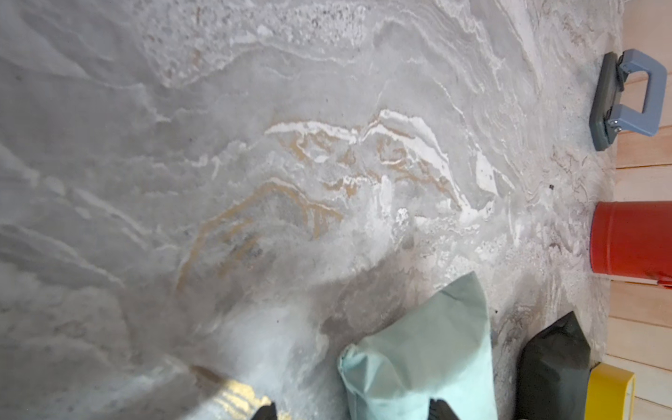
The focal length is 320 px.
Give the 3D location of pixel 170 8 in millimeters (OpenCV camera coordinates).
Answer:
(-45, -52, 94)

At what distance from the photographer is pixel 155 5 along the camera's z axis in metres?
0.092

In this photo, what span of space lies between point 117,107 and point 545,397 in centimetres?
30.4

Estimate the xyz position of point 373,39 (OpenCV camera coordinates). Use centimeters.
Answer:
(1.7, -6.8, 14.3)

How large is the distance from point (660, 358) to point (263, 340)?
730 mm

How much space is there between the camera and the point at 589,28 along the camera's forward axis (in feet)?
1.132

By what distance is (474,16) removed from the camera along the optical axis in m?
0.194

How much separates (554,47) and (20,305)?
1.202 feet

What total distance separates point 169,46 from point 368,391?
0.115 m

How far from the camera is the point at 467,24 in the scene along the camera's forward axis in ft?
0.622

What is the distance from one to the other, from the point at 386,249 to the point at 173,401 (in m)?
0.098

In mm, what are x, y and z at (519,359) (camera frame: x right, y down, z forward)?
(156, 119, 252)

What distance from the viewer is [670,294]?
48.3 centimetres

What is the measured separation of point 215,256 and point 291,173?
1.48 inches

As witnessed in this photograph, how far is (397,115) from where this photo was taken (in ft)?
0.500

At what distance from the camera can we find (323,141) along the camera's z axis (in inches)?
4.98

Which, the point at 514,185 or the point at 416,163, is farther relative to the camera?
the point at 514,185

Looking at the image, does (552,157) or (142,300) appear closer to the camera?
(142,300)

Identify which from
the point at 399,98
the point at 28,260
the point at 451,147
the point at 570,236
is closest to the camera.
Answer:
the point at 28,260

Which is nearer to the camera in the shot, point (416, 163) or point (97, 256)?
point (97, 256)

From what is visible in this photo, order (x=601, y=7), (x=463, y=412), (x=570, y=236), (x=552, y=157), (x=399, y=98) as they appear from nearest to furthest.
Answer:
(x=463, y=412) < (x=399, y=98) < (x=552, y=157) < (x=570, y=236) < (x=601, y=7)

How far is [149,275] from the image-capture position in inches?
3.55

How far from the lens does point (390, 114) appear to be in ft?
0.490
